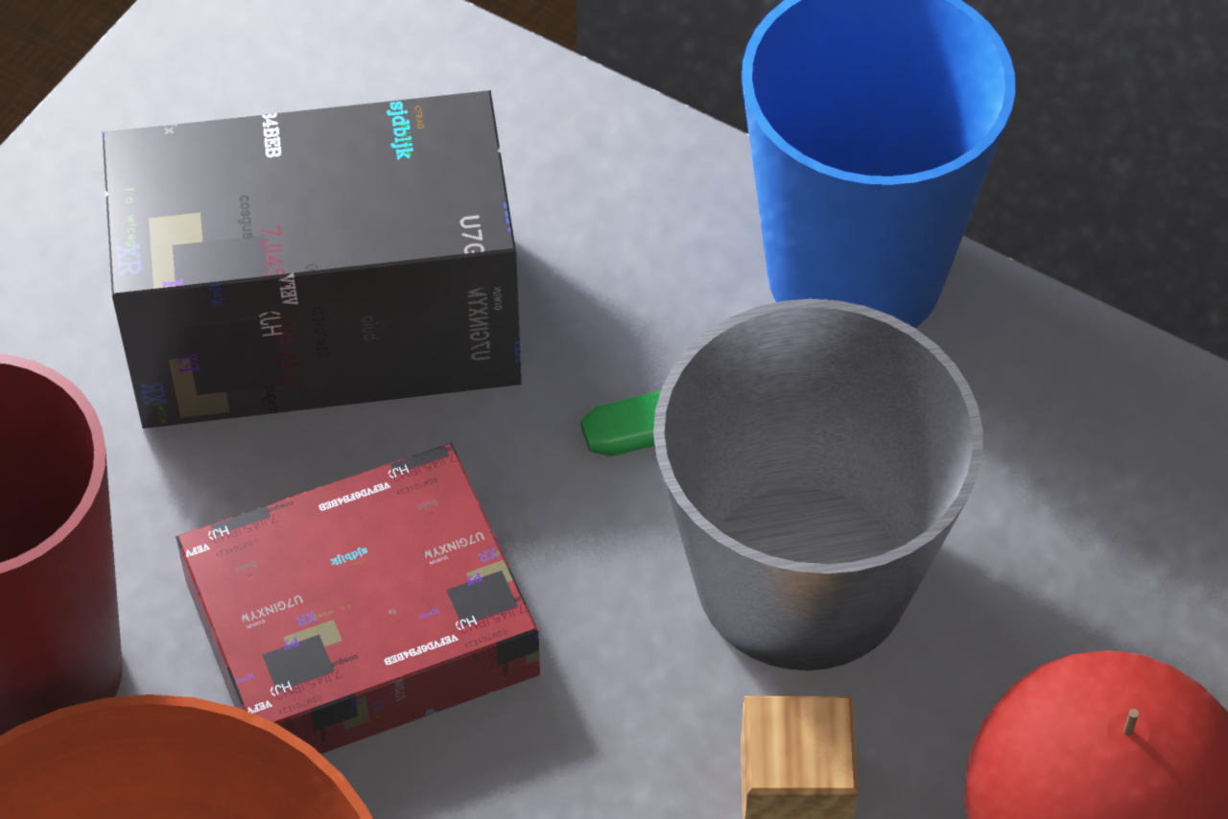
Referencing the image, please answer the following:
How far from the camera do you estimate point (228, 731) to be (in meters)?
0.820

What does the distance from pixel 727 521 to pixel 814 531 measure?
0.027m

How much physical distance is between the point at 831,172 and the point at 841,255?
0.141ft

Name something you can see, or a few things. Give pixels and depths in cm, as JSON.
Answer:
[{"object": "block", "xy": [798, 758], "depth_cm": 82.3}, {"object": "cup", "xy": [814, 474], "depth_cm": 90.0}]

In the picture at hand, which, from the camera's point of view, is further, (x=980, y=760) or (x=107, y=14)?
(x=107, y=14)

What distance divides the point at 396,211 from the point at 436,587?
11.3 cm

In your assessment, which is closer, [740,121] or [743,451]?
[743,451]

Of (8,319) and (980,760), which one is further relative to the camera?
(8,319)

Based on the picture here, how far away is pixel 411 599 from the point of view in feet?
2.805

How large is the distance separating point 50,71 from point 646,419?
1418 mm

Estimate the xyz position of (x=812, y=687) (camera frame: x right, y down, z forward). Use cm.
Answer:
(5.8, 8.2, 87.1)

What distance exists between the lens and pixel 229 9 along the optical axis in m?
1.018

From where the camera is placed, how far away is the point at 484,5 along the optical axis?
7.473 feet

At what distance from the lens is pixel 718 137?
98.7 cm

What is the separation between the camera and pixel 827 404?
0.878 meters

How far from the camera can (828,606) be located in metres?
0.825

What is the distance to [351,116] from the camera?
2.953 ft

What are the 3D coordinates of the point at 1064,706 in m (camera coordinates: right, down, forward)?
(0.120, 0.079, 0.789)
